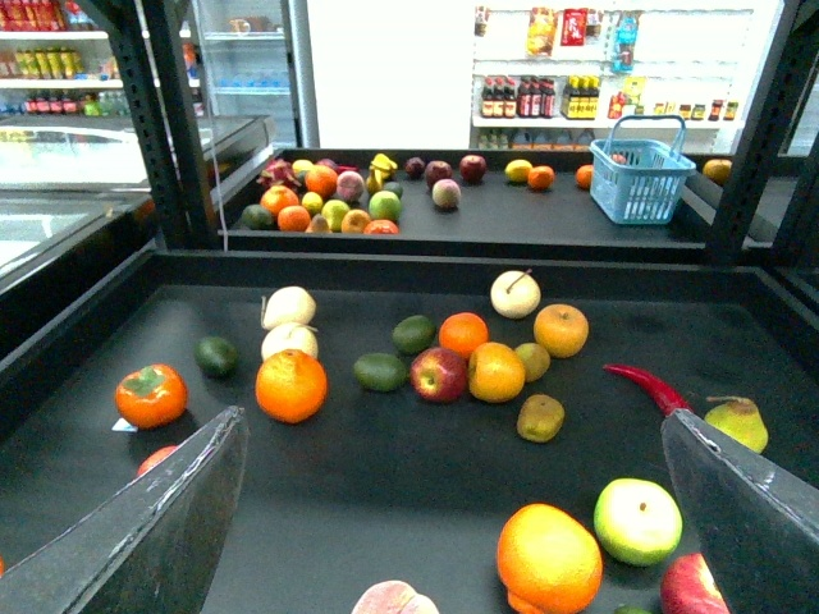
What's the minimum gripper opening that fits around the red apple located at <438, 374>? [centimetres] about 8.0 centimetres
With the gripper opened to 3.5 centimetres, will the orange-yellow fruit located at <498, 371> fit between the fingers? no
If I'm looking through this camera, how far away is the red chilli located at <646, 385>? [centimetres] about 74.9 centimetres
